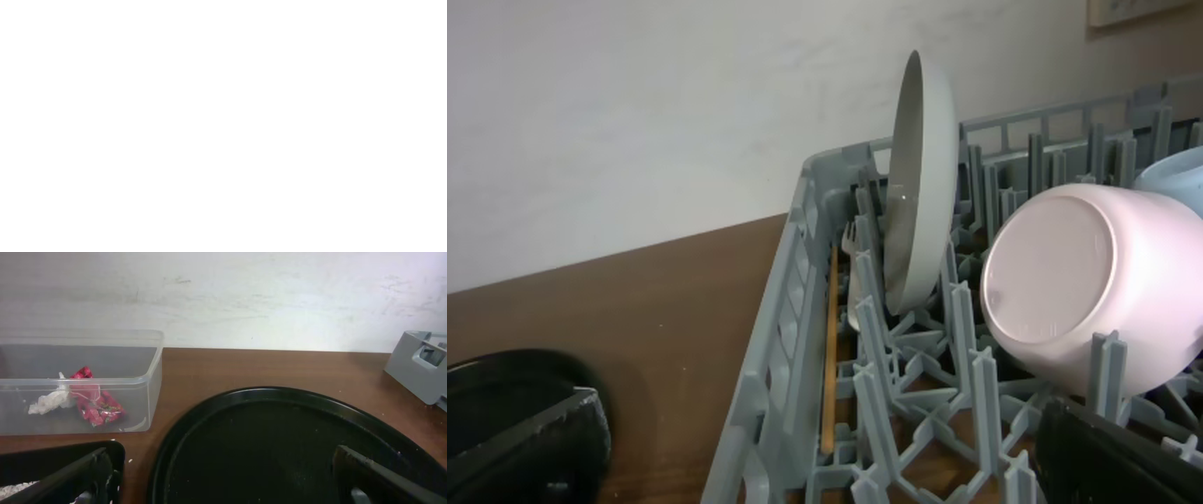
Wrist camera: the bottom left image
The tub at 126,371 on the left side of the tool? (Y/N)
Y

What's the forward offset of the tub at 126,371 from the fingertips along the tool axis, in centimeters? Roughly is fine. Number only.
35

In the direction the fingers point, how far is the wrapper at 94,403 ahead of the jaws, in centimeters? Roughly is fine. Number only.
18

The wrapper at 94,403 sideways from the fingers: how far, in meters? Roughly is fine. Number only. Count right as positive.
-0.17

